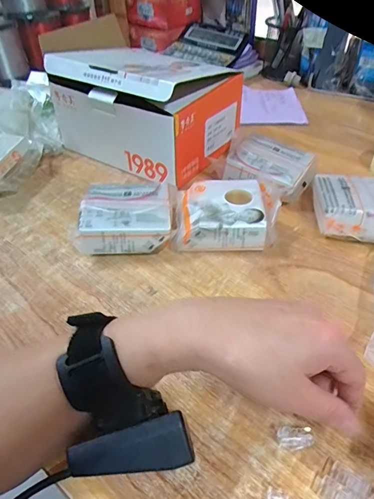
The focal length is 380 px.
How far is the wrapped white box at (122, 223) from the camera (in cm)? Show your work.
Endpoints: (77, 218), (172, 218)
Real size ≈ 9.9 cm
Size in pixels = 172 - 77 = 95 px
Depth = focal length · real size / size in pixels = 380 · 9.9 / 95 = 39.6 cm
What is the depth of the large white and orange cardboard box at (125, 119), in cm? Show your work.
Endpoints: (39, 37), (238, 127)
Real size ≈ 29.2 cm
Size in pixels = √((238 - 39)² + (127 - 37)²) = 218 px
Depth = focal length · real size / size in pixels = 380 · 29.2 / 218 = 50.9 cm
